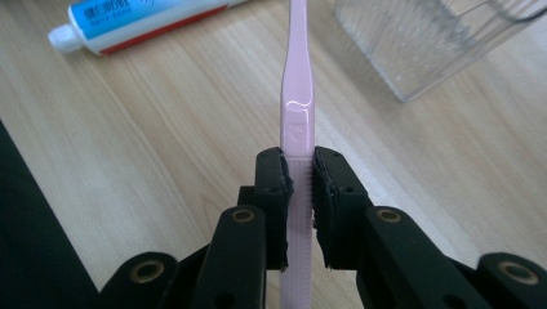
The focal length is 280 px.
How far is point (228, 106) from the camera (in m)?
0.220
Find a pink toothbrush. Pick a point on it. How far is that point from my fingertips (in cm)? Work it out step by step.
Where the fingertips would meet: pixel (295, 170), depth: about 11.2 cm
Pink toothbrush: pixel (297, 102), depth: about 9.1 cm
Ahead = object depth - fingertip depth = 9.1 - 11.2 = -2.1 cm
Right of the fingertips: about -0.1 cm
Down from the fingertips: about -2.3 cm
Total distance = sqrt(ahead^2 + right^2 + down^2) = sqrt((-2.1)^2 + (-0.1)^2 + (-2.3)^2) = 3.1 cm
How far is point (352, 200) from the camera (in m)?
0.075
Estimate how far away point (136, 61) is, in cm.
23.1
